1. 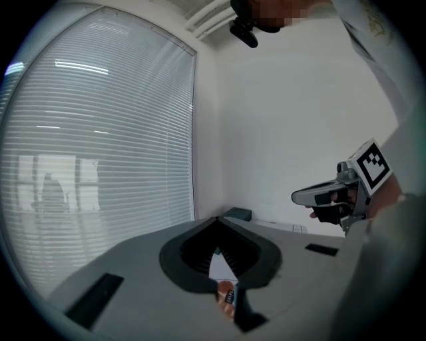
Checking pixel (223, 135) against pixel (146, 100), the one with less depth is pixel (146, 100).
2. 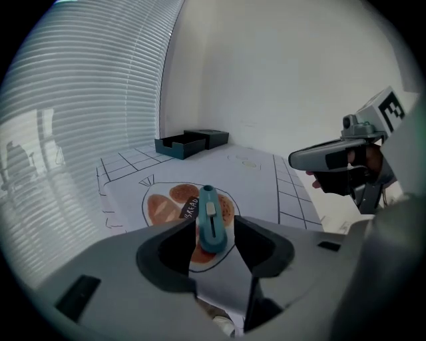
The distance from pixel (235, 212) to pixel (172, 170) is 173 millimetres.
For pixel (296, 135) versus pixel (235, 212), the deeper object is pixel (296, 135).
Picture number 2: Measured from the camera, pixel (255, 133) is 520 millimetres away.
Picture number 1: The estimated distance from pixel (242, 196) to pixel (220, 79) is 1159 millimetres.
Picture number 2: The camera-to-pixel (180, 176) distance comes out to 214 millimetres.
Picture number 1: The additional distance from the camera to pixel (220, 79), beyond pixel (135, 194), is 483 millimetres.
